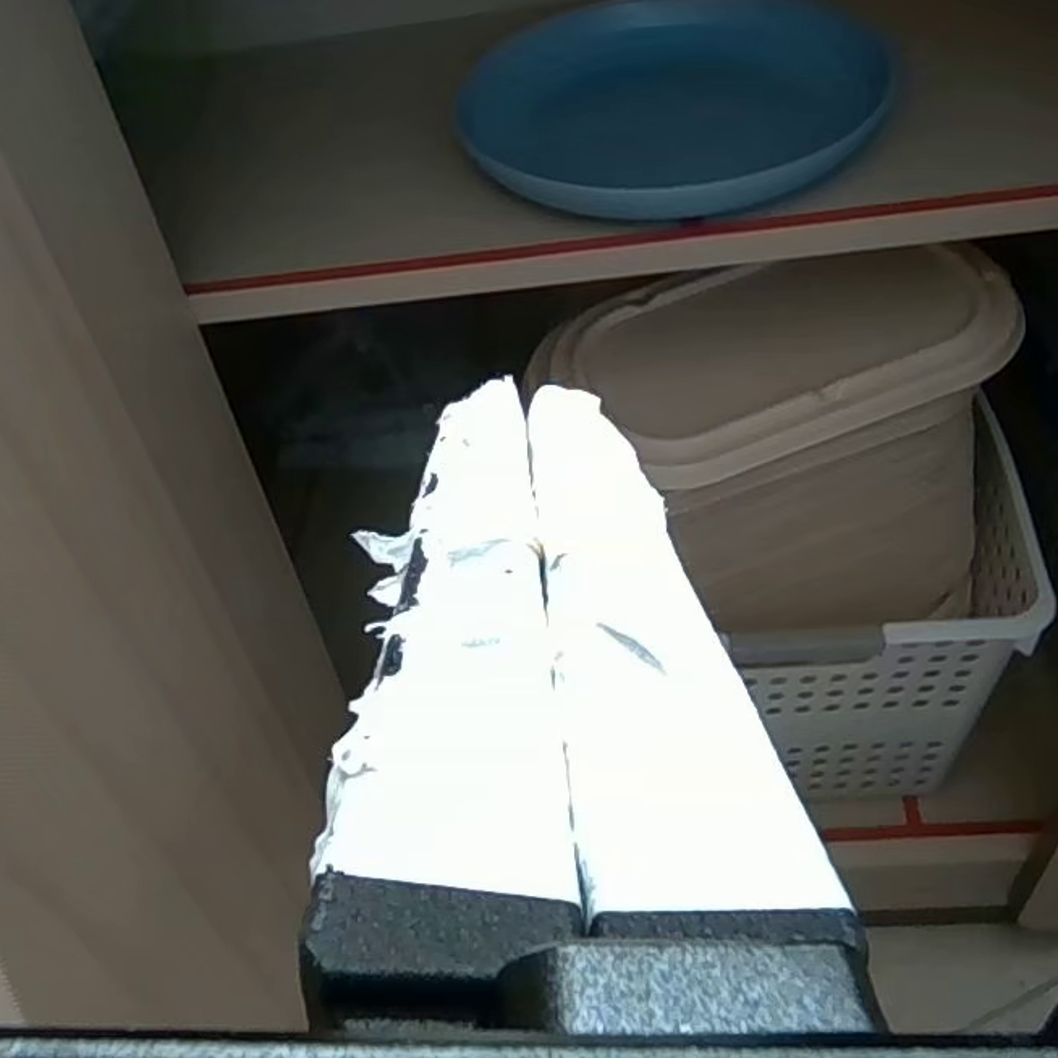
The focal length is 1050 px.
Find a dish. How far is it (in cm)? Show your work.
Pixel: (675, 102)
Endpoints: (455, 107), (895, 107)
Size in pixels = 895 - 455 = 440 px
Actual size: about 19.4 cm
Depth = focal length * actual size / size in pixels = 1050 * 19.4 / 440 = 46.3 cm
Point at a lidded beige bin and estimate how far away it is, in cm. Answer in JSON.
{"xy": [793, 397], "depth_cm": 49.2}
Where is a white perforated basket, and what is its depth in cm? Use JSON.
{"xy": [905, 688], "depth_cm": 57.7}
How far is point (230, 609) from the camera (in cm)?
46.8
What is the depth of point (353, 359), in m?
1.038
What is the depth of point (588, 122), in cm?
51.3
